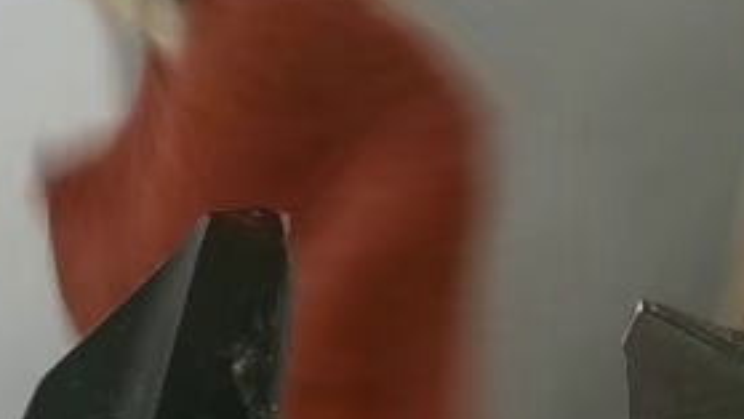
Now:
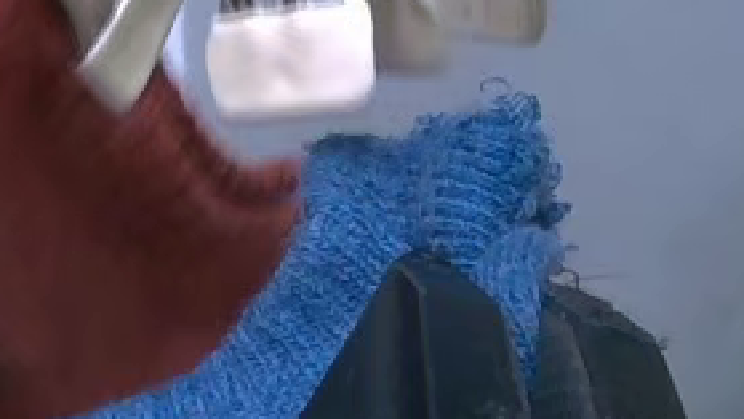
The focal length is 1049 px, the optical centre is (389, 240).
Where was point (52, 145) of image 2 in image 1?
moved
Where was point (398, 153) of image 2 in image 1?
moved
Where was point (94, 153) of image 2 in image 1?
moved
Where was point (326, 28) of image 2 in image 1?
moved
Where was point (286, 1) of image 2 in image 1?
moved
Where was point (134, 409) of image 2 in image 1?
moved
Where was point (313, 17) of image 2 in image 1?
moved
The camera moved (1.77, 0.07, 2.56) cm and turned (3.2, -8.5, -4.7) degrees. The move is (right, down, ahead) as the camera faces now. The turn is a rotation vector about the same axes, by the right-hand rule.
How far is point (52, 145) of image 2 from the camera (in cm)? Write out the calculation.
In image 1: it moved, so can't triangulate
Depth: about 11.5 cm
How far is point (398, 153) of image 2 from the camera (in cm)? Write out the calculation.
In image 1: it moved, so can't triangulate
Depth: about 11.4 cm
